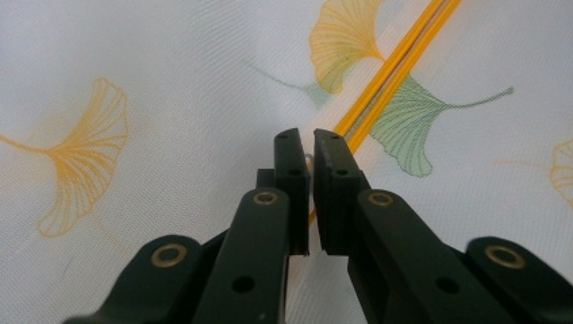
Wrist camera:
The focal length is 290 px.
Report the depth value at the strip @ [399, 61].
0.13 m
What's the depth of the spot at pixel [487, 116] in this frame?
0.13 m
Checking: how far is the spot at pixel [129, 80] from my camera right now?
0.12 m
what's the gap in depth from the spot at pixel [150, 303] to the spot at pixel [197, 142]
0.06 m
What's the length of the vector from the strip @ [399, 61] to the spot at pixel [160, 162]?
0.11 m
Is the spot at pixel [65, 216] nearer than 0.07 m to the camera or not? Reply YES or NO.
NO
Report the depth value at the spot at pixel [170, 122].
0.11 m
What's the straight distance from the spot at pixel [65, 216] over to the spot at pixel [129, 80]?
0.06 m
